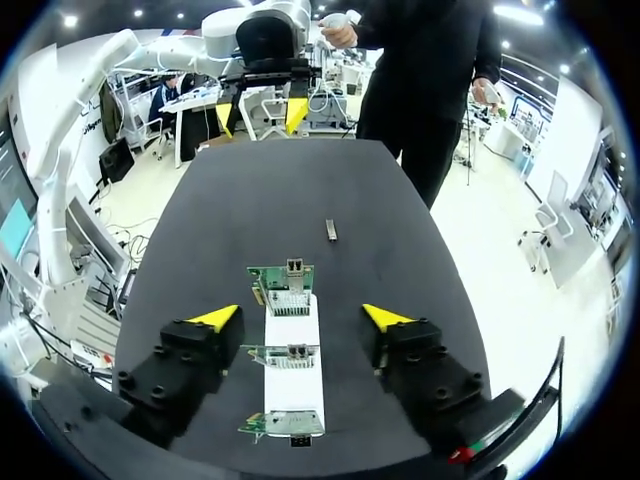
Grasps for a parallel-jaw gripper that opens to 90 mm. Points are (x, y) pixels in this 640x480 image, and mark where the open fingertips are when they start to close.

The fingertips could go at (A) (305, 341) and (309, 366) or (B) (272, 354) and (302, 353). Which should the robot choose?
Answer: A

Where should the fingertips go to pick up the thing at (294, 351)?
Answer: [[285, 338], [287, 370]]

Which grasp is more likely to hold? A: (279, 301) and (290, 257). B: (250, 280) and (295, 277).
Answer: A

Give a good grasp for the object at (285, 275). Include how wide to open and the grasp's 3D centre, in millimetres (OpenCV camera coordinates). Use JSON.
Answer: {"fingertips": [[245, 277], [320, 280]], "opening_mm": 78, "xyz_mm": [-27, 46, 211]}

